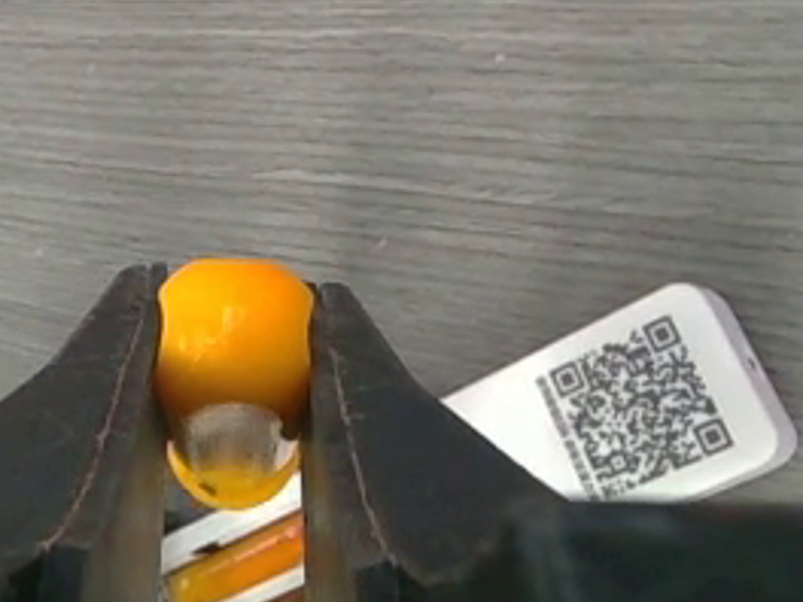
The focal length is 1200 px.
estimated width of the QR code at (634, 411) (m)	0.027
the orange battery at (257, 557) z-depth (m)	0.254
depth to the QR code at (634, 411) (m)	0.214
